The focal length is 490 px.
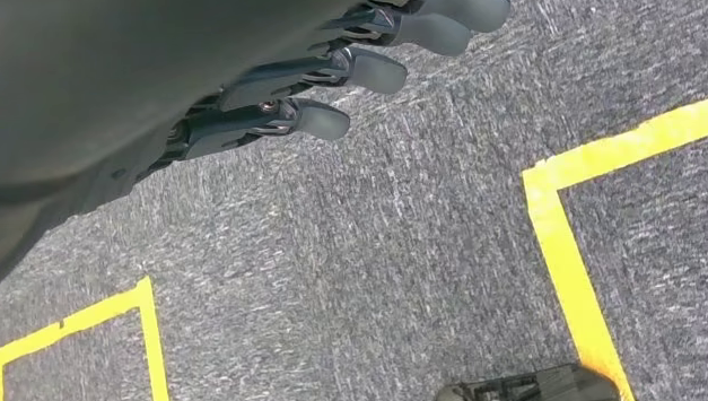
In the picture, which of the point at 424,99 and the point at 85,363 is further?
the point at 85,363

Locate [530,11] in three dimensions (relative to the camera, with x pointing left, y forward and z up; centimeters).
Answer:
(-23.7, 62.6, 25.4)

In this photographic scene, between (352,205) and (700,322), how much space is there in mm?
461

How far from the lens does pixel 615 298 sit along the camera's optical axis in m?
0.553

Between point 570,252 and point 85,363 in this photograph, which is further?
point 85,363

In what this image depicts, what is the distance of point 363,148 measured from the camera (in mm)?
731

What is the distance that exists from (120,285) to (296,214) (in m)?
0.405

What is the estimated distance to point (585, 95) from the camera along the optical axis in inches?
23.05

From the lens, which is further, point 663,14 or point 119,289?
point 119,289

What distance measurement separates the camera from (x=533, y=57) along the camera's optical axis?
620mm

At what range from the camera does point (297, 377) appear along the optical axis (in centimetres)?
75.1

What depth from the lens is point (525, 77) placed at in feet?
2.046

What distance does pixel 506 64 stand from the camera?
2.090 feet

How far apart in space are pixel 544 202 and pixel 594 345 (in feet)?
0.586

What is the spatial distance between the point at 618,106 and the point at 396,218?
1.062 feet

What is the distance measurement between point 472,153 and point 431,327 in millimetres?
242

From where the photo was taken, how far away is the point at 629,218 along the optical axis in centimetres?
55.2

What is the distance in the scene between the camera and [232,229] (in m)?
0.833

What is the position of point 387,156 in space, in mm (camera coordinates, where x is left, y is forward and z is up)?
(-51, 711, 65)

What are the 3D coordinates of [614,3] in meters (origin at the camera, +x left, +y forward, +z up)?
(-0.329, 0.576, 0.248)

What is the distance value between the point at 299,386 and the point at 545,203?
449mm
